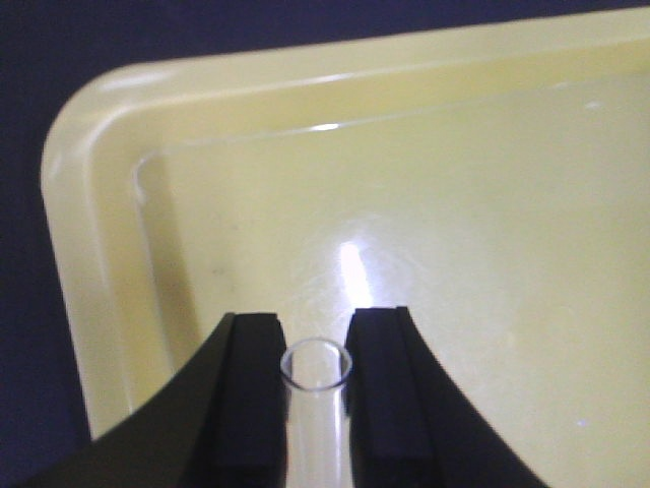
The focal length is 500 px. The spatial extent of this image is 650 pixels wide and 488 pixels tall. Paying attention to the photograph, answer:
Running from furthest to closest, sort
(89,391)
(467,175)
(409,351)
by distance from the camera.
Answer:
(467,175) > (89,391) > (409,351)

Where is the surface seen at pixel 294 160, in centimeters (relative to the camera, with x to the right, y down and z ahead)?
(-0.9, -2.6, 21.2)

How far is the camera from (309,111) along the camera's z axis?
0.659 feet

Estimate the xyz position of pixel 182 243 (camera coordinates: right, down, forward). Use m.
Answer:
(-0.053, 0.009, 0.201)

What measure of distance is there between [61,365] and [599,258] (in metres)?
0.248

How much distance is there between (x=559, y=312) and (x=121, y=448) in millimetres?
230

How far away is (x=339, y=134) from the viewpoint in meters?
0.217

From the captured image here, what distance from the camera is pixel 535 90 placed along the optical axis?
0.793 feet

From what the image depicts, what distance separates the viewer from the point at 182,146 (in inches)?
7.92

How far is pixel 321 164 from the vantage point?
0.215 meters

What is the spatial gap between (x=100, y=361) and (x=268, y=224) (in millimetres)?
82

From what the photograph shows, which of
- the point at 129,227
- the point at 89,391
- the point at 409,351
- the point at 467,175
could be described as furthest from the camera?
the point at 467,175

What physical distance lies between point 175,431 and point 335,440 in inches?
3.11

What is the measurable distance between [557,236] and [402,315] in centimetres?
17.4

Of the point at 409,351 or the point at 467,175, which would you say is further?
the point at 467,175

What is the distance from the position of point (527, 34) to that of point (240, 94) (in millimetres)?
123

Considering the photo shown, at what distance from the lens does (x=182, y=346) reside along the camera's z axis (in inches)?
7.86

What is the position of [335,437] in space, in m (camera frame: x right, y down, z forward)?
(0.006, 0.057, 0.133)

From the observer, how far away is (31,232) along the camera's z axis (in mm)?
188

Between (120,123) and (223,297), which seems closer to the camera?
(120,123)

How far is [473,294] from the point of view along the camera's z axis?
0.234 meters

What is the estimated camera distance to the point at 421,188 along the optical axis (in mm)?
228
